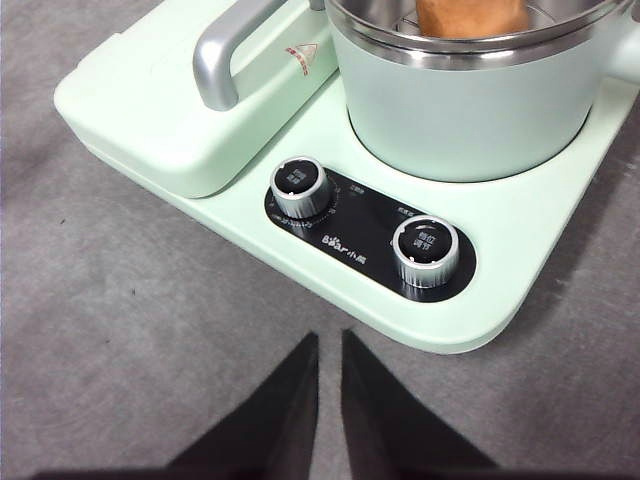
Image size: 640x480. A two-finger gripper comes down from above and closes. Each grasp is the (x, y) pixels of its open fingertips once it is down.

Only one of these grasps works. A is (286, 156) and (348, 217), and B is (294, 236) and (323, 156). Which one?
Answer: A

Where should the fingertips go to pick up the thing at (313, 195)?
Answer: [[283, 153], [326, 239]]

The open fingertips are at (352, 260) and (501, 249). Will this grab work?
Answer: Yes

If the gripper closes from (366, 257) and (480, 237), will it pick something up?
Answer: Yes

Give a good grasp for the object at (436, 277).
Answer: [[372, 255], [479, 258]]

